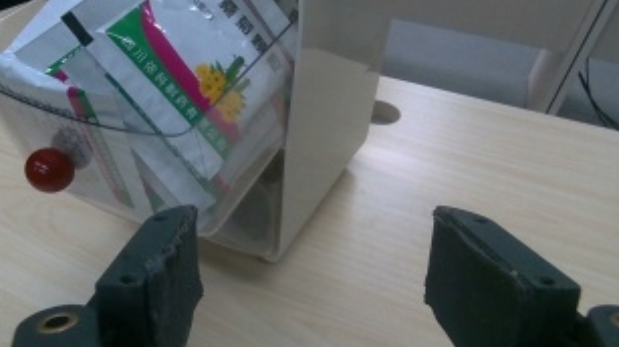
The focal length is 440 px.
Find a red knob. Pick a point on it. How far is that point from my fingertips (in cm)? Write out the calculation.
Where the fingertips would meet: pixel (308, 231), depth ≈ 11.2 cm
Red knob: pixel (49, 168), depth ≈ 16.2 cm
Ahead = object depth − fingertip depth = 16.2 − 11.2 = 5.0 cm
Right of the fingertips ≈ -9.2 cm
Down from the fingertips ≈ -2.0 cm
Straight-line distance = √(ahead² + right² + down²) = √(5.0² + (-9.2)² + (-2.0)²) = 10.7 cm
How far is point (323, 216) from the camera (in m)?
0.33
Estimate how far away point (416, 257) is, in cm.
30.5
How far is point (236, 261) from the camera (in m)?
0.30
